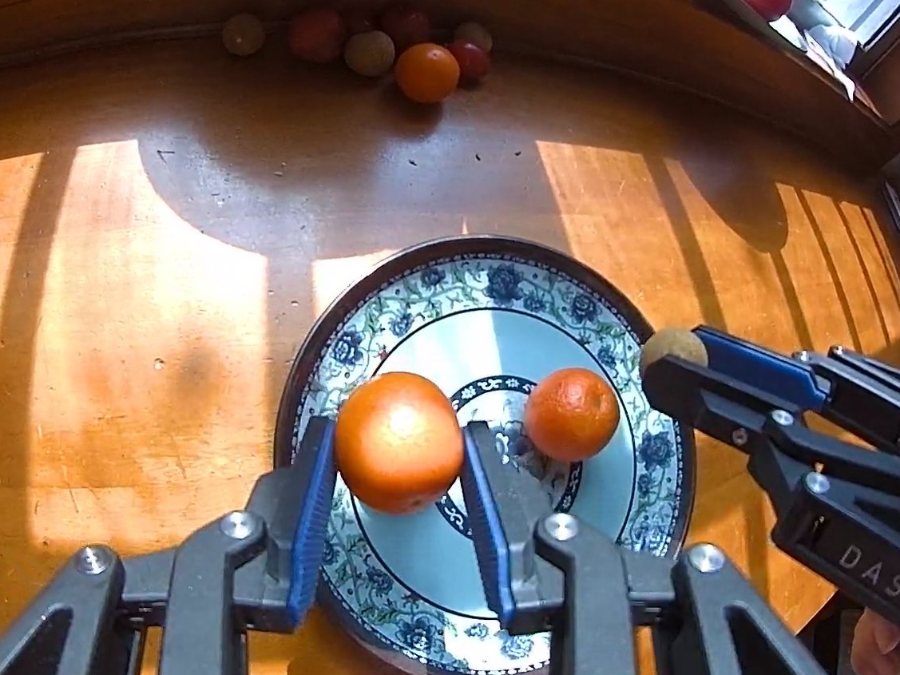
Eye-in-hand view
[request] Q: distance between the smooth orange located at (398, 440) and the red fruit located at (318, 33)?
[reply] ~21 cm
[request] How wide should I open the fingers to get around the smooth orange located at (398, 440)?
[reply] ~3 cm
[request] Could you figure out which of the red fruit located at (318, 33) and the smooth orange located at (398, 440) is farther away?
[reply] the red fruit
